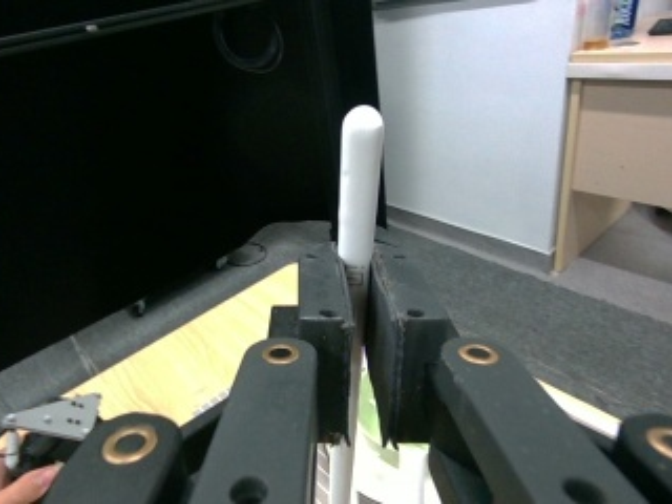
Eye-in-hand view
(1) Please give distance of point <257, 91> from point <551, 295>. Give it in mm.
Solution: roughly 1204 mm
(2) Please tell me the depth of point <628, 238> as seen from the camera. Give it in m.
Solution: Maybe 1.707 m.
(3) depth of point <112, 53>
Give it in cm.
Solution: The depth is 123.7 cm.
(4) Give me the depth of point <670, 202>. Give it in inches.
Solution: About 49.8 in from the camera.
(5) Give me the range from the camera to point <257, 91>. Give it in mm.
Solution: Its depth is about 1591 mm.
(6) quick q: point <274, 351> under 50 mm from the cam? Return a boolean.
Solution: False
